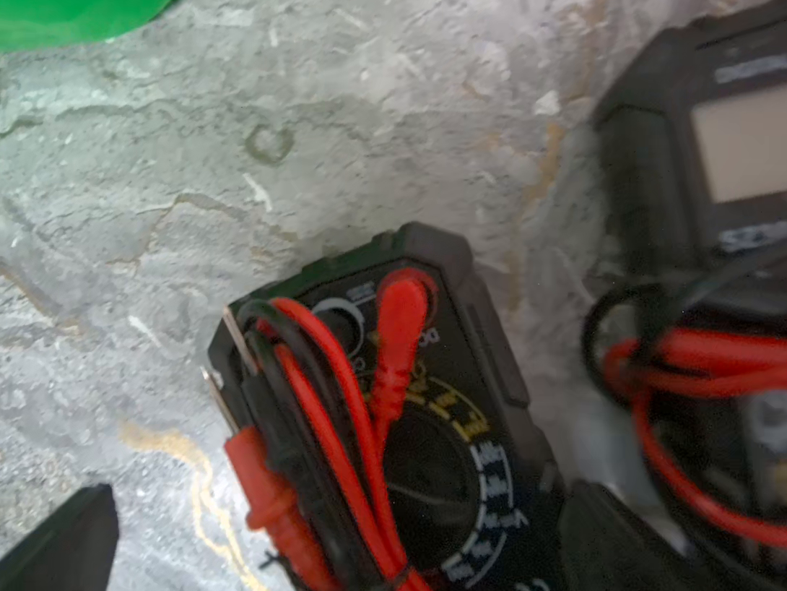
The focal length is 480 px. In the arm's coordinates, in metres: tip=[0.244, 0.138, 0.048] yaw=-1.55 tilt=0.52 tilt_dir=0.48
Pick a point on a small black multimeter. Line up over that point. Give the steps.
Small black multimeter: pixel (436, 511)
Going straight down, the gripper lands at: (346, 515)
Error right in the picture ≈ 0.017 m
Error up in the picture ≈ 0.000 m
Picture right, in the arm's axes = (cos(yaw), sin(yaw)) = (cos(-1.55), sin(-1.55)) = (0.021, -1.000)
Picture up, in the arm's axes = (-sin(yaw), cos(yaw)) = (1.000, 0.021)
Move = error right × picture right + error up × picture up = 0.017 × (0.021, -1.000) + 0.000 × (1.000, 0.021) = (0.000, -0.017) m
Goal = tip + move = (0.244, 0.138) + (0.000, -0.017) = (0.244, 0.121) m
Length of the move = √(0.000² + (-0.017)²) = 0.017 m
Lined up already (within 0.02 m)? 0.017 < 0.02, so yes
